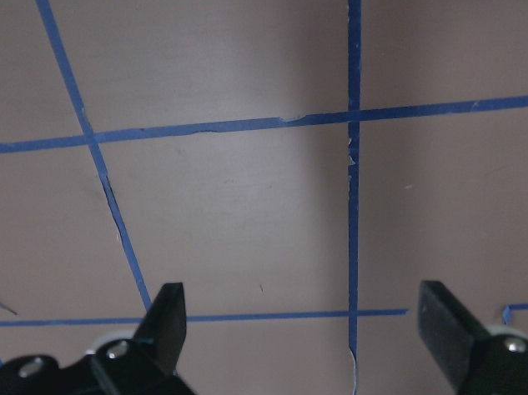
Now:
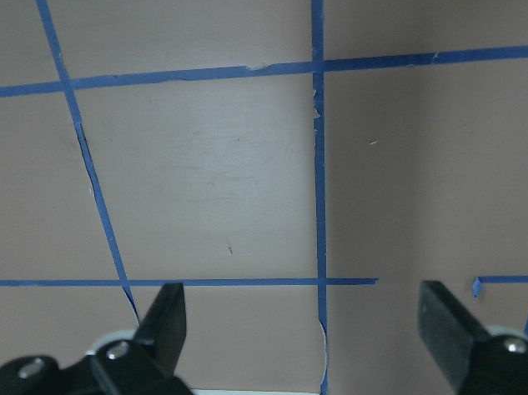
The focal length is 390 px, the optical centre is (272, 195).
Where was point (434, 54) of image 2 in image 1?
[473, 102]
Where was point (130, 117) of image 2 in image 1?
[158, 168]
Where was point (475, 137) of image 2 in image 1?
[511, 179]
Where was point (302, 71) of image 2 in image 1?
[337, 121]
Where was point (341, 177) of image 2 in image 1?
[375, 219]
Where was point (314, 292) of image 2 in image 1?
[345, 323]
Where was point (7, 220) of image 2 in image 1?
[32, 267]
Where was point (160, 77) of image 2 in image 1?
[189, 130]
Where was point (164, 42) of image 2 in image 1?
[194, 96]
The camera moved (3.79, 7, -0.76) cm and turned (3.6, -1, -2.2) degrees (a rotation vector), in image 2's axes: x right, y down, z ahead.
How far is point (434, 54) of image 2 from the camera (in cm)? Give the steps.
In image 1: (473, 102)
Lens distortion: small
With the camera's turn undone = (473, 102) rotated by (-3.6, 1, 2.2) degrees = (482, 135)
Shift in y = 135 - 54 = 81 px
Pixels from centre = 135 - 195 = -60 px
Depth = (focal length * move down - pixels from centre * move ahead) / shift = (390 * 7 - (-60) * (-0.76)) / 81 = (2730 - 45.6) / 81 = 2684.4 / 81 = 33.1 cm
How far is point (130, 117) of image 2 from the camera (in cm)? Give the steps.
In image 1: (158, 168)
Lens distortion: small
With the camera's turn undone = (158, 168) rotated by (-3.6, 1, 2.2) degrees = (166, 188)
Shift in y = 188 - 117 = 71 px
Pixels from centre = 188 - 195 = -7 px
Depth = (focal length * move down - pixels from centre * move ahead) / shift = (390 * 7 - (-7) * (-0.76)) / 71 = (2730 - 5.32) / 71 = 2724.68 / 71 = 38.4 cm
